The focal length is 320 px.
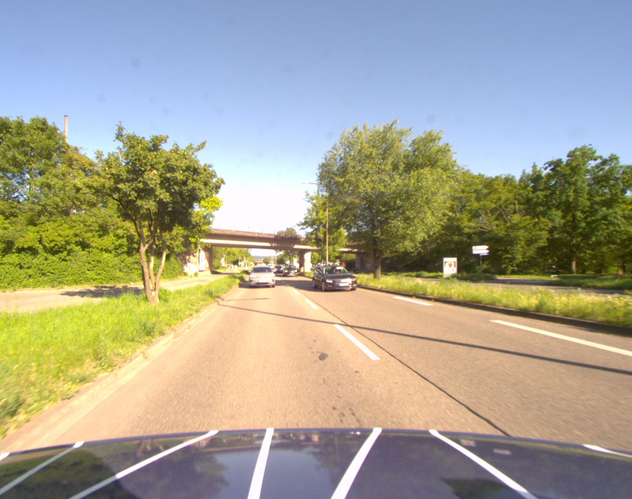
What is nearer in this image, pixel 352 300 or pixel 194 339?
pixel 194 339

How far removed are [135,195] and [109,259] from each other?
1272cm

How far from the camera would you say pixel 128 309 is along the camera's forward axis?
8.67 metres

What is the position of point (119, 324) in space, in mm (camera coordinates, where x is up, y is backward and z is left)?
(-1743, -6750, 4617)

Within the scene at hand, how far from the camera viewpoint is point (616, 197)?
1609 inches

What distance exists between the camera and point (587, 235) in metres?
40.8

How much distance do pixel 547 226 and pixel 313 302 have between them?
34828 millimetres

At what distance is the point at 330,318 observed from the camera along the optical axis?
9.84 m

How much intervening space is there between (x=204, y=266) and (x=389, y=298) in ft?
102

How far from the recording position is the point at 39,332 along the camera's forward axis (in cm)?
591

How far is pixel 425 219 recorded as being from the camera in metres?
17.4

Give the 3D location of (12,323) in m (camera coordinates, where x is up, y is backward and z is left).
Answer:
(-1.69, -6.27, 7.00)

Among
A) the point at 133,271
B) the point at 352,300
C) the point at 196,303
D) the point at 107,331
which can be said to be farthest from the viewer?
the point at 133,271

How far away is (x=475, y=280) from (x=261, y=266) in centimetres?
2260

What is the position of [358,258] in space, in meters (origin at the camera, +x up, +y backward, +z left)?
(-2.36, -81.84, -9.93)

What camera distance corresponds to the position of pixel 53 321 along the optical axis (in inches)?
268

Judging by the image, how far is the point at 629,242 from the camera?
4452 cm

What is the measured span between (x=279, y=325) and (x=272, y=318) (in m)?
1.31

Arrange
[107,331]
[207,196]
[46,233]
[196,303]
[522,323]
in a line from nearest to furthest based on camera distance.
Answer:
[107,331]
[522,323]
[207,196]
[196,303]
[46,233]

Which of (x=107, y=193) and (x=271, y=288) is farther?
(x=271, y=288)

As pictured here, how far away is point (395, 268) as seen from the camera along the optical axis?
66.5m

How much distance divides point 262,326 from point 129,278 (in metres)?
16.7
